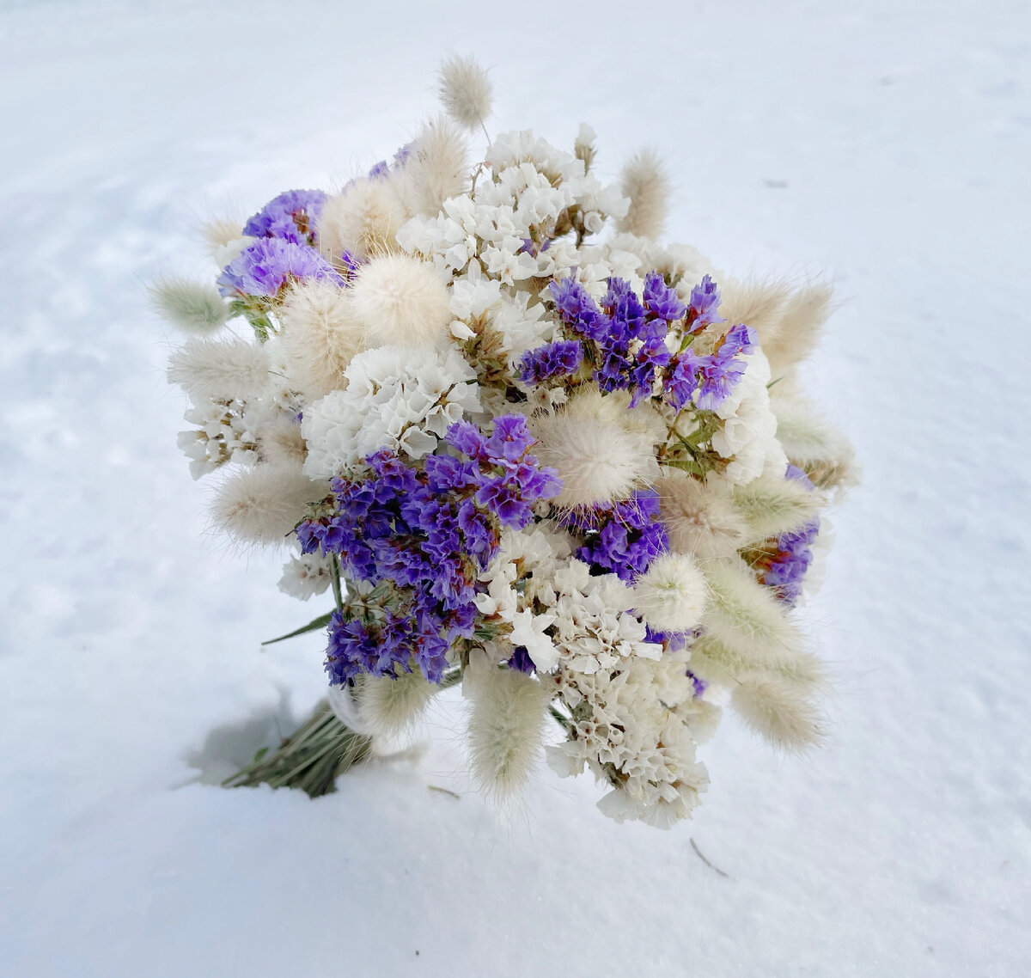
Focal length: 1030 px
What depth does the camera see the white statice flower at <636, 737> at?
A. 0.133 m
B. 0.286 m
B. 0.286 m
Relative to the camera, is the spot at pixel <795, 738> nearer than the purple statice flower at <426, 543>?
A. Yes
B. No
B. No
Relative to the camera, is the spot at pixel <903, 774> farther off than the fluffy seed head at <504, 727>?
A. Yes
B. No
A. Yes
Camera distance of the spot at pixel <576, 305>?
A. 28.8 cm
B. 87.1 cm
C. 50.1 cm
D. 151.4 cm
A. 28.8 cm
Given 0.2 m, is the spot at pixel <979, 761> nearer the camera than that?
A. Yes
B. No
B. No
